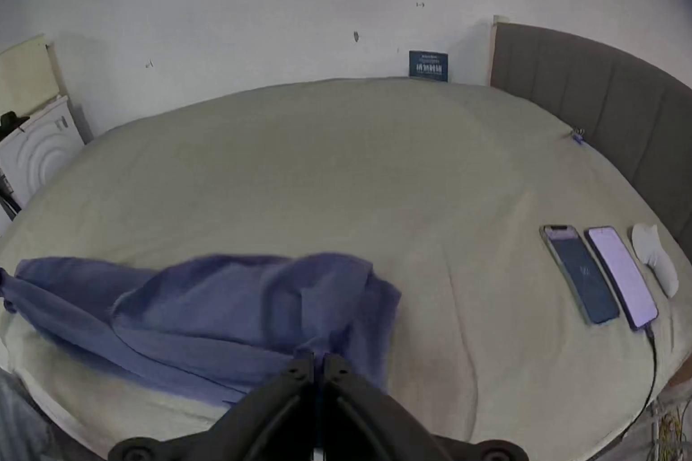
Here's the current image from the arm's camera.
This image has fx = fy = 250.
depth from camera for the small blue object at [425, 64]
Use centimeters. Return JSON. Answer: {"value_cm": 84.6}
